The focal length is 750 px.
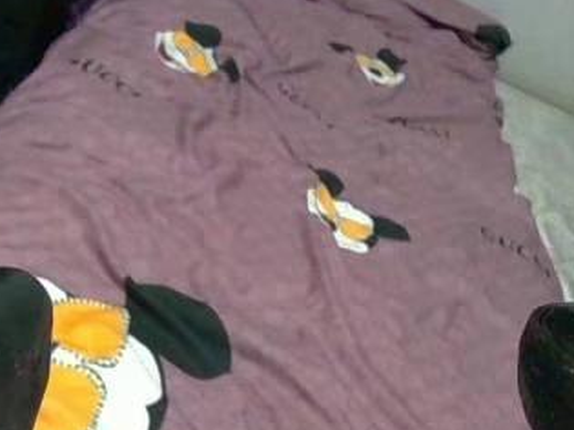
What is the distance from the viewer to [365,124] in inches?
40.80

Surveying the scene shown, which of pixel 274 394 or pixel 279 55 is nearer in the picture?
pixel 274 394

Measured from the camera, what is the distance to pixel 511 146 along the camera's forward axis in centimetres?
119.2

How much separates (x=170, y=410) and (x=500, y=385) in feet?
1.08

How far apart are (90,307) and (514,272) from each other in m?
0.52

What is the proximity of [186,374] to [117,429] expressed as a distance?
80 millimetres

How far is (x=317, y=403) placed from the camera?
1.827ft

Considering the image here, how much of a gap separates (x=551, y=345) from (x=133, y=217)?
1.926 feet

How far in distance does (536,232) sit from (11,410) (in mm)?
959

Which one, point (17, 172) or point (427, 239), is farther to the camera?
point (427, 239)

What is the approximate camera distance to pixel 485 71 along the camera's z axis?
4.614 ft

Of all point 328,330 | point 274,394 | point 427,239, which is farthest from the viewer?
point 427,239

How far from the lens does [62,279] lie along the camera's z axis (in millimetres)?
558

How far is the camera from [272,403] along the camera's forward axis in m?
0.54

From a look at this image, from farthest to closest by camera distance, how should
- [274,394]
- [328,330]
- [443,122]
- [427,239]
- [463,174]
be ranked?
1. [443,122]
2. [463,174]
3. [427,239]
4. [328,330]
5. [274,394]

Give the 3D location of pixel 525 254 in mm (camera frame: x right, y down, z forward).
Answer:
(289, 49, 919)

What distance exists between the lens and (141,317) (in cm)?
55.9

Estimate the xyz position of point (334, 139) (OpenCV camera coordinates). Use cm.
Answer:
(5.9, -9.5, 96.4)

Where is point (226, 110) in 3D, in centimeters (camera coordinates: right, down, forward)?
(-7.3, -12.4, 89.9)

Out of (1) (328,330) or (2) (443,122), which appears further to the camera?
(2) (443,122)

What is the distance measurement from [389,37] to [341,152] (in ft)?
1.55

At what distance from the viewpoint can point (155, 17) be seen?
1.02 meters

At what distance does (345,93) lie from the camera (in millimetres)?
1089
